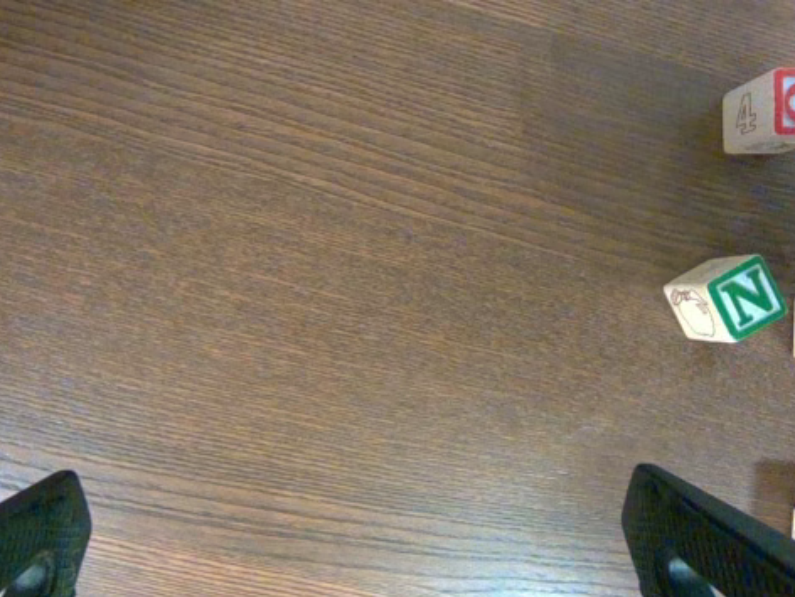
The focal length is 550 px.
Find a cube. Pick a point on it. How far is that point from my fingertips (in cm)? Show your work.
Where the fingertips would meet: at (355, 498), depth ≈ 9.5 cm
Cube: at (780, 110), depth ≈ 23.9 cm
Ahead = object depth − fingertip depth = 23.9 − 9.5 = 14.4 cm
Right of the fingertips ≈ 18.6 cm
Down from the fingertips ≈ -12.0 cm
Straight-line distance = √(ahead² + right² + down²) = √(14.4² + 18.6² + (-12.0)²) = 26.4 cm
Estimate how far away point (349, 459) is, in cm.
25.6
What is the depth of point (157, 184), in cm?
25.1
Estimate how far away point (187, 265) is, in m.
0.251
